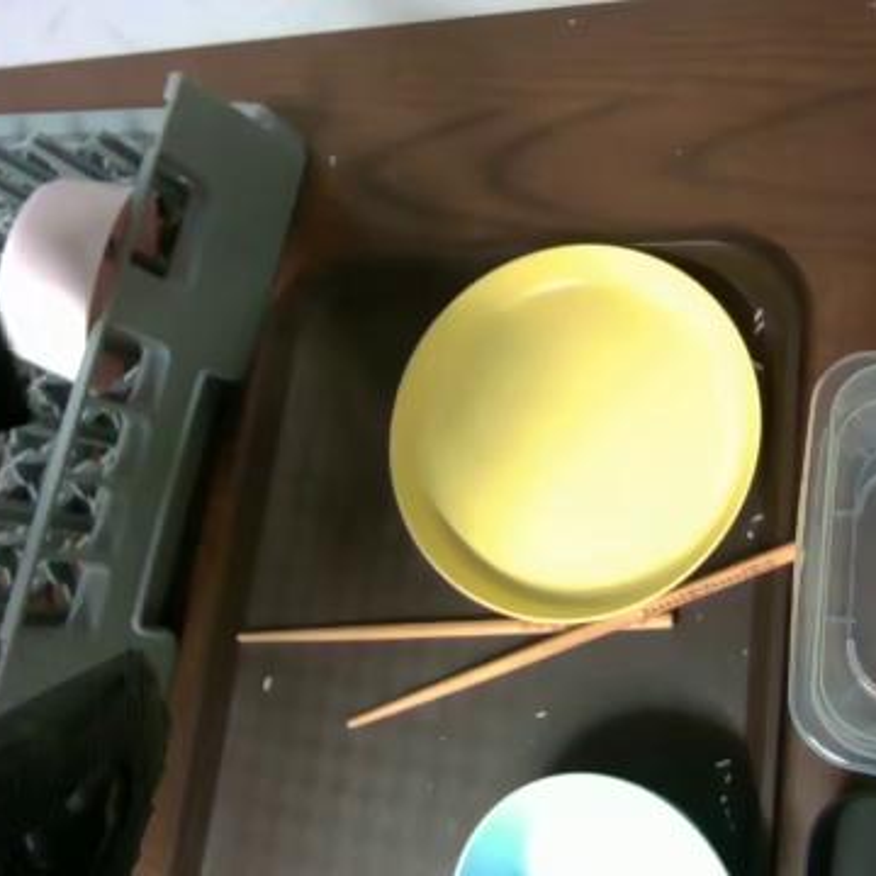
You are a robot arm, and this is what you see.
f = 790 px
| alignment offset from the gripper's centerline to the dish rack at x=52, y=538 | 23.9 cm left / 13.1 cm down |
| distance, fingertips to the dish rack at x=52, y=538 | 37.0 cm |
